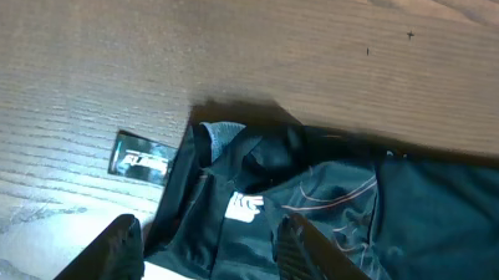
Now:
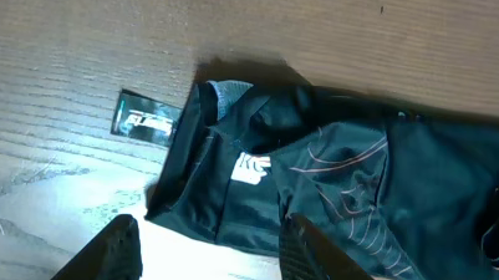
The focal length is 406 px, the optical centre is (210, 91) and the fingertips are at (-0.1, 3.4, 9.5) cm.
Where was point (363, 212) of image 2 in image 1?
[356, 249]
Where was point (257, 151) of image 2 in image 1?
[250, 191]
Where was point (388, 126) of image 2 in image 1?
[378, 165]
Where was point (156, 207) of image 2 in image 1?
[151, 245]
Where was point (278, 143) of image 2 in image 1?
[270, 183]
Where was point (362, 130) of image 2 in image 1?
[352, 169]
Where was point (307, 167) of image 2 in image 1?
[300, 205]
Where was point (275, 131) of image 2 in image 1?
[267, 171]
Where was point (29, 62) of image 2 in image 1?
[30, 105]
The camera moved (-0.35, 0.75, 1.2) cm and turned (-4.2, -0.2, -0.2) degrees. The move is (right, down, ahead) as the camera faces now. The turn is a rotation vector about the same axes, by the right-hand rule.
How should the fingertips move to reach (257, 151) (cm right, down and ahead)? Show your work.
Same point in image 1: (250, 191)
Lens distortion: small
Without the rotation = (250, 191) rotated by (4.2, 0.2, 0.2) degrees = (251, 160)
Parallax in y = 160 − 151 = 9 px, too small to triangulate
Depth ≈ 27.0 cm
Right of the camera = (x − centre x) × depth ÷ focal length = (257 − 210) × 27.0 ÷ 406 = 3.1 cm
Down from the camera = (y − centre y) × depth ÷ focal length = (151 − 91) × 27.0 ÷ 406 = 4.0 cm
From the fingertips = (right, down, depth) − fingertips = (3.1, 4.0, 27.0) − (-0.1, 3.4, 9.5) = (3.2, 0.6, 17.5) cm
Between the fingers? no
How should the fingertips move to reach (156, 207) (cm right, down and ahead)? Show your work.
Same point in image 1: (151, 245)
Lens distortion: small
Without the rotation = (151, 245) rotated by (4.2, 0.2, 0.2) degrees = (153, 212)
Parallax in y = 212 − 207 = 5 px, too small to triangulate
Depth ≈ 29.2 cm
Right of the camera = (x − centre x) × depth ÷ focal length = (156 − 210) × 29.2 ÷ 406 = -3.9 cm
Down from the camera = (y − centre y) × depth ÷ focal length = (207 − 91) × 29.2 ÷ 406 = 8.3 cm
From the fingertips = (right, down, depth) − fingertips = (-3.9, 8.3, 29.2) − (-0.1, 3.4, 9.5) = (-3.8, 4.9, 19.7) cm
Between the fingers? no
